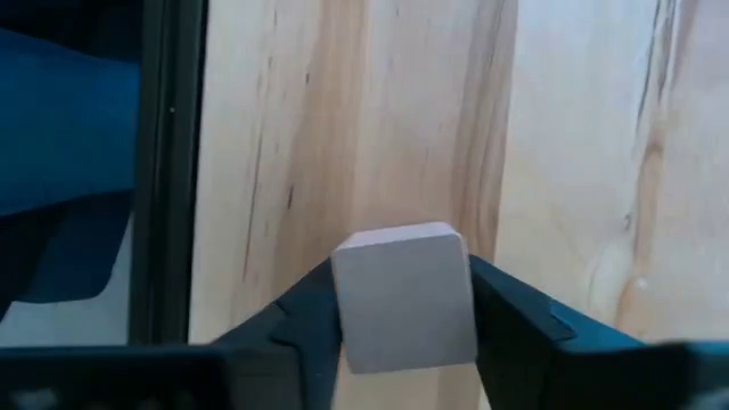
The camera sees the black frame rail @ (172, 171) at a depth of 12 centimeters.
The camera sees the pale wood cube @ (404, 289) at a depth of 8 centimeters.
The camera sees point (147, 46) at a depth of 11 centimeters.
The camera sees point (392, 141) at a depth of 11 centimeters.
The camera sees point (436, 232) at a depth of 9 centimeters.
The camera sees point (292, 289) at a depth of 8 centimeters.
